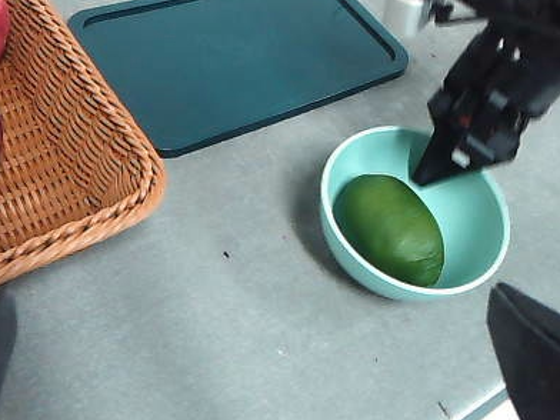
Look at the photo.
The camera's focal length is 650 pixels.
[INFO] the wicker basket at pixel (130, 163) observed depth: 388 mm
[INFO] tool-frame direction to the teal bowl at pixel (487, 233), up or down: down
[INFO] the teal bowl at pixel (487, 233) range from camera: 415 mm
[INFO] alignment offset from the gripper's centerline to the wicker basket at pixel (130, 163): left 75 mm, then down 73 mm
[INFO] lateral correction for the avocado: right
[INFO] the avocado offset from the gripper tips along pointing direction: 255 mm
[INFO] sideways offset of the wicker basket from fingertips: left 75 mm
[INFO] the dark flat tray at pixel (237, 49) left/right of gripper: left
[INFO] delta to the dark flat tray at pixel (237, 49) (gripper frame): left 15 mm, then down 42 mm, then forward 439 mm
